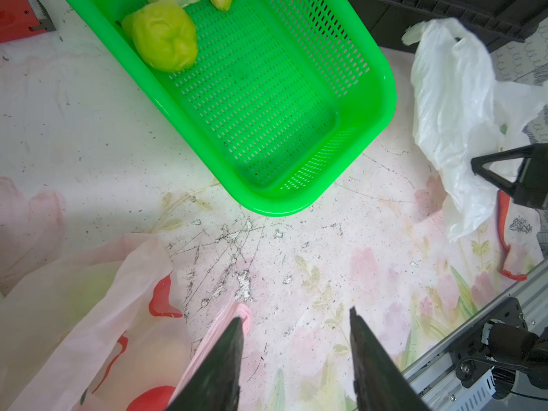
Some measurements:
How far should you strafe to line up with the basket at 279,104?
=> About 2.6 centimeters left.
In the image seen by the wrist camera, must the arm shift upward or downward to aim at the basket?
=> Up, in the image.
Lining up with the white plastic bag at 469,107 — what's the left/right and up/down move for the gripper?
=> 24.8 centimeters right and 4.9 centimeters up should do it.
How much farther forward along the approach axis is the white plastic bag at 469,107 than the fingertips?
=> 28.7 centimeters forward.
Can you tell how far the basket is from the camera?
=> 35.2 centimeters from the camera.
